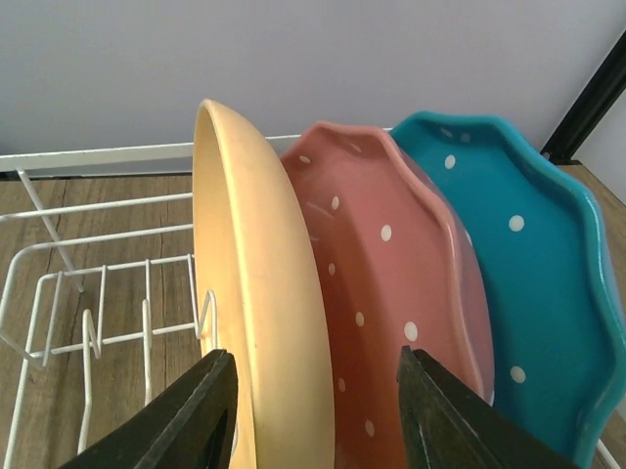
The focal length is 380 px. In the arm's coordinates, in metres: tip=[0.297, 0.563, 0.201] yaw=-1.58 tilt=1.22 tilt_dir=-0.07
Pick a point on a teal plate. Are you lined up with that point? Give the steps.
Teal plate: at (529, 253)
Going straight down, the gripper lands at: (317, 372)
Gap right in the picture ≈ 0.088 m
Gap up in the picture ≈ 0.061 m
Picture right, in the arm's axes = (cos(yaw), sin(yaw)) = (cos(-1.58), sin(-1.58)) = (-0.009, -1.000)
Picture up, in the arm's axes = (-sin(yaw), cos(yaw)) = (1.000, -0.009)
Move = gap right × picture right + gap up × picture up = 0.088 × (-0.009, -1.000) + 0.061 × (1.000, -0.009) = (0.060, -0.089) m
Goal = tip + move = (0.297, 0.563) + (0.060, -0.089) = (0.357, 0.474) m
Distance to move = √(0.060² + (-0.089)²) = 0.107 m
Lined up (within 0.02 m)? 0.107 ≥ 0.02, so no
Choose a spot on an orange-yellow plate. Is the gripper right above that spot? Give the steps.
Orange-yellow plate: at (259, 292)
Going straight down, the gripper lands at: (317, 372)
Gap right in the picture ≈ -0.016 m
Gap up in the picture ≈ 0.011 m
Picture right, in the arm's axes = (cos(yaw), sin(yaw)) = (cos(-1.58), sin(-1.58)) = (-0.009, -1.000)
Picture up, in the arm's axes = (-sin(yaw), cos(yaw)) = (1.000, -0.009)
Move = gap right × picture right + gap up × picture up = -0.016 × (-0.009, -1.000) + 0.011 × (1.000, -0.009) = (0.011, 0.016) m
Goal = tip + move = (0.297, 0.563) + (0.011, 0.016) = (0.308, 0.579) m
Distance to move = √(0.011² + 0.016²) = 0.019 m
Lined up (within 0.02 m)? 0.019 < 0.02, so yes
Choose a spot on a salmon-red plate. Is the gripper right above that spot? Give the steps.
Salmon-red plate: at (390, 292)
Going straight down, the gripper lands at: (317, 372)
Gap right in the picture ≈ 0.033 m
Gap up in the picture ≈ 0.045 m
Picture right, in the arm's axes = (cos(yaw), sin(yaw)) = (cos(-1.58), sin(-1.58)) = (-0.009, -1.000)
Picture up, in the arm's axes = (-sin(yaw), cos(yaw)) = (1.000, -0.009)
Move = gap right × picture right + gap up × picture up = 0.033 × (-0.009, -1.000) + 0.045 × (1.000, -0.009) = (0.045, -0.033) m
Goal = tip + move = (0.297, 0.563) + (0.045, -0.033) = (0.342, 0.530) m
Distance to move = √(0.045² + (-0.033)²) = 0.056 m
Lined up (within 0.02 m)? 0.056 ≥ 0.02, so no
